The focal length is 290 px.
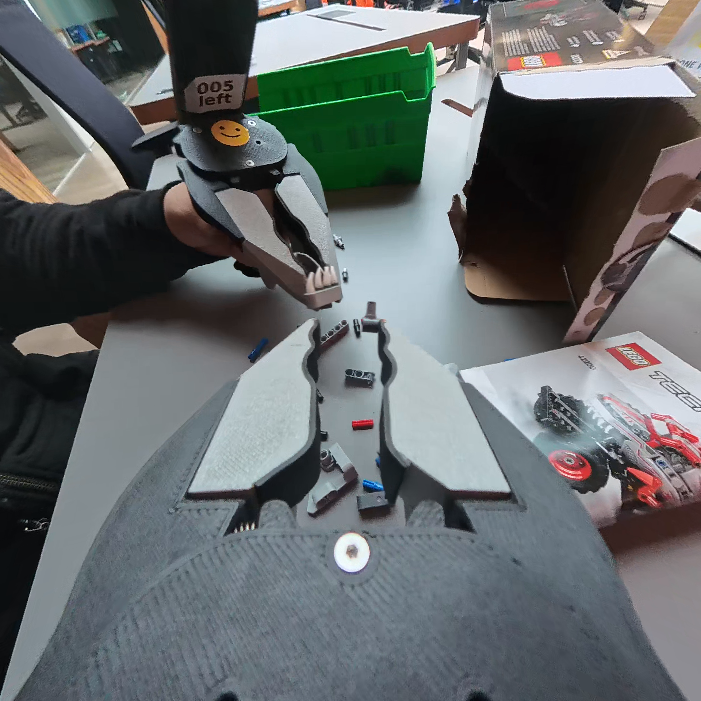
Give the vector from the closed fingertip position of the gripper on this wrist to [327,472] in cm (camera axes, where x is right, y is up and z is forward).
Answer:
(-1.5, -9.5, 4.2)

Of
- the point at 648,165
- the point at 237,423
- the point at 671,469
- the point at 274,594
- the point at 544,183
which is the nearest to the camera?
the point at 274,594

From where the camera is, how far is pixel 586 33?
209 mm

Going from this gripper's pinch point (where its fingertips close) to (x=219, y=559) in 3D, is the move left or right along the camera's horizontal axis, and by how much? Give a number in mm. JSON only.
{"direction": "left", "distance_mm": 21}

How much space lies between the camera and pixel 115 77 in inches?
173.54

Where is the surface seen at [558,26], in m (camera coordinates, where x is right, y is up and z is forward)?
(0.162, 0.253, 0.230)

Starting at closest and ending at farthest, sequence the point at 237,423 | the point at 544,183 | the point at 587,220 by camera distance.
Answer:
the point at 237,423 < the point at 587,220 < the point at 544,183

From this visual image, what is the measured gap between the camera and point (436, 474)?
0.067 metres

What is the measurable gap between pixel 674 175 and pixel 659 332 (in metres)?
0.140

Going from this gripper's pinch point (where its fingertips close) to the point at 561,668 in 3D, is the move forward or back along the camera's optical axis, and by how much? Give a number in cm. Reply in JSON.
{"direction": "back", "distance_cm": 11.4}

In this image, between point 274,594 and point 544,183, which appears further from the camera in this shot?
point 544,183

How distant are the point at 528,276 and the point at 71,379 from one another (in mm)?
489

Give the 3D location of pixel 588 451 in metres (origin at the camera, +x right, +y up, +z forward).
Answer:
(0.125, -0.053, 0.154)

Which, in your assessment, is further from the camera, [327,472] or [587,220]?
[587,220]

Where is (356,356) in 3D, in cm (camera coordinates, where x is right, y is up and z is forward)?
(0.5, -0.5, 24.9)

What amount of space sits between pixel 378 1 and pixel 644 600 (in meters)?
4.950

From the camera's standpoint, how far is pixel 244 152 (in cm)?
20.8

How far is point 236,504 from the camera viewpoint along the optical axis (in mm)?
61

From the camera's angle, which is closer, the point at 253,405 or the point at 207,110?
the point at 253,405

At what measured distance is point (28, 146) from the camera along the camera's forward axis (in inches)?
132.72

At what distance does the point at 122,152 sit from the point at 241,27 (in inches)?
44.65

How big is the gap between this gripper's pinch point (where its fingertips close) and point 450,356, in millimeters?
115

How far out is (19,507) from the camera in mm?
240

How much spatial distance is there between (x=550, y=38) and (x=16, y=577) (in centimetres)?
58.2

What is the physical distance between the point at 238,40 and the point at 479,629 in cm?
26.6

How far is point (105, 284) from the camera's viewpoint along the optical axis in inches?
11.98

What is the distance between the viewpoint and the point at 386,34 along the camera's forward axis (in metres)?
0.674
